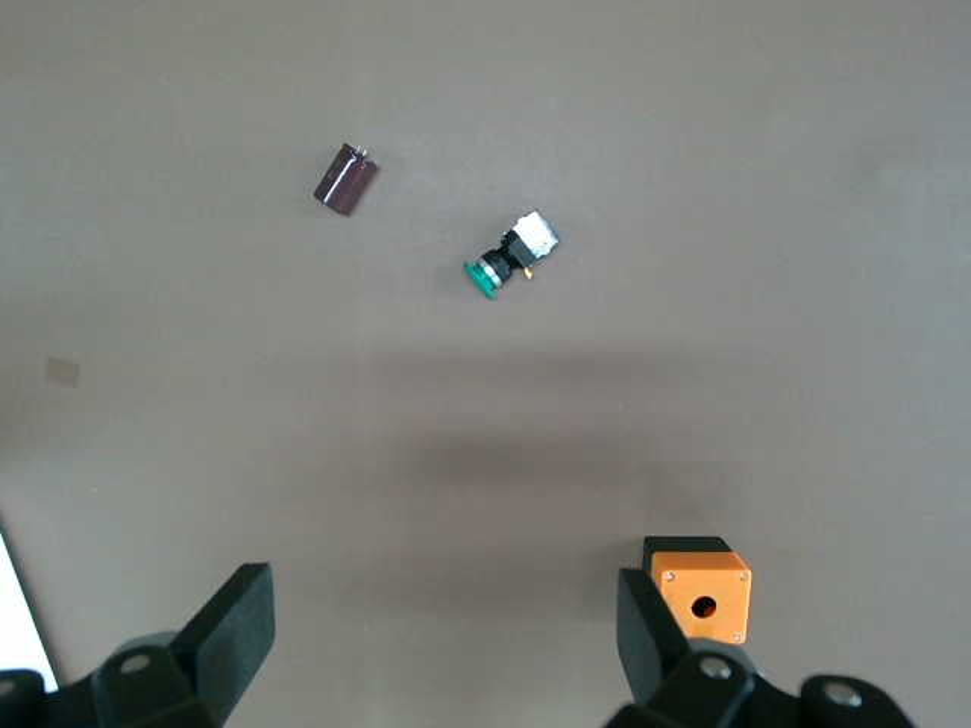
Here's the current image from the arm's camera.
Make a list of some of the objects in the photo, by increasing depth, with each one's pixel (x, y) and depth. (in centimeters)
- dark brown capacitor: [351, 172]; 48.0 cm
- orange box: [707, 593]; 50.3 cm

